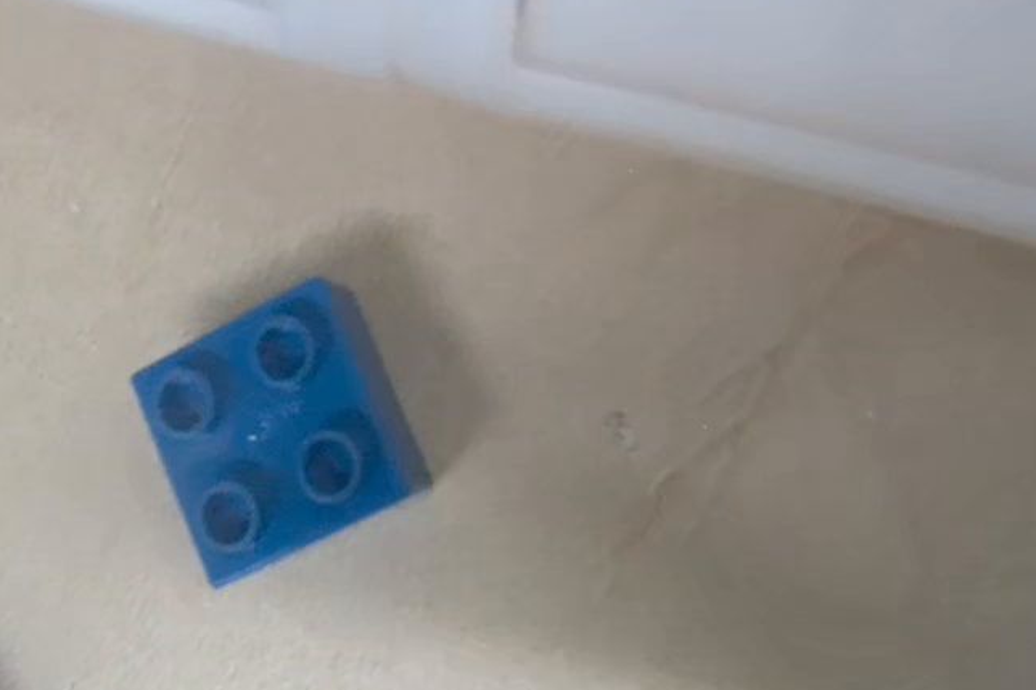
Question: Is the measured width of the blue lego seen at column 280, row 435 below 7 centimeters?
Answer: Yes.

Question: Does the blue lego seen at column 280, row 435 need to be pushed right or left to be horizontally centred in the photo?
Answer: Right.

